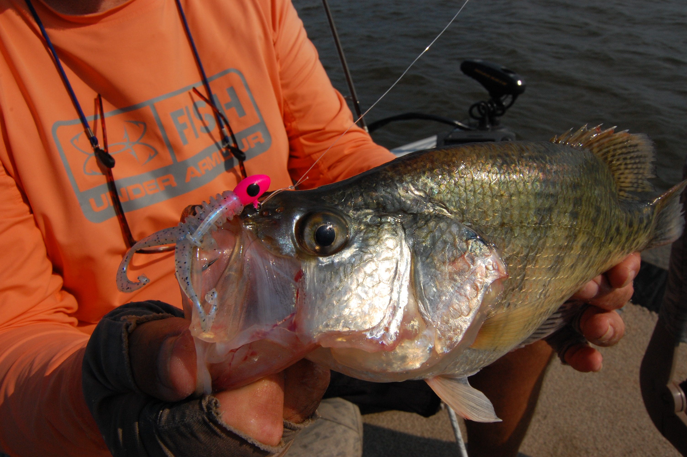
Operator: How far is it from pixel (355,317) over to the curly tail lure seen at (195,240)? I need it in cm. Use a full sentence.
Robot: The vector from pixel (355,317) to the curly tail lure seen at (195,240) has a length of 5.6 cm.
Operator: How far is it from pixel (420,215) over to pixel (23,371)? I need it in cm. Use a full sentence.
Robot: The vector from pixel (420,215) to pixel (23,371) has a length of 16.5 cm.
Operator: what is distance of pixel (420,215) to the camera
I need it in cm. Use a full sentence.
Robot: As far as I can tell, pixel (420,215) is 19.6 cm from the camera.
